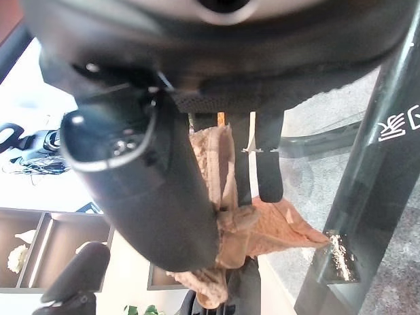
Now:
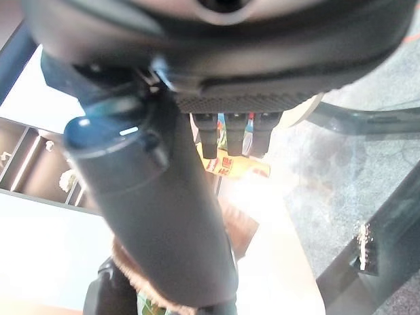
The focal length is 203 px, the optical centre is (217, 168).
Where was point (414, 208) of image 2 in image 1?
[349, 217]
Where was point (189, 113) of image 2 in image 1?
on the gripper
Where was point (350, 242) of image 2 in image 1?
[312, 259]
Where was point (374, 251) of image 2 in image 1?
[333, 263]
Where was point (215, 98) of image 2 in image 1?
on the gripper
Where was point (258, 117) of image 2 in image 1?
on the gripper
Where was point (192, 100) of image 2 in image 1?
on the gripper
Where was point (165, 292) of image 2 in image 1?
on the gripper
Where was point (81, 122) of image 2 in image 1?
on the gripper
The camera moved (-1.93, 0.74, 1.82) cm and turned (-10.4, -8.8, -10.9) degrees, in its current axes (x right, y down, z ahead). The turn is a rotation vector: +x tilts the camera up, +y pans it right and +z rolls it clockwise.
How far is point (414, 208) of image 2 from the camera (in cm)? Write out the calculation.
Match in image 1: (349, 217)
Lens distortion: small
Corrected for the turn = (349, 217) rotated by (10.4, 8.8, 10.9) degrees = (382, 212)
Parallax in x = 382 − 414 = -32 px
Pixels from centre = 382 − 217 = 165 px
Depth = (focal length × move right − pixels from centre × move ahead) / parallax = (203 × (-1.93) − 165 × 1.82) / (-32) = (-391.79 − 300.3) / (-32) = -692.09 / (-32) = 21.6 cm
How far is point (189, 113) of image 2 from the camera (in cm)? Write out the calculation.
Match in image 1: it moves with the camera, so can't triangulate
Depth ≈ 7.8 cm
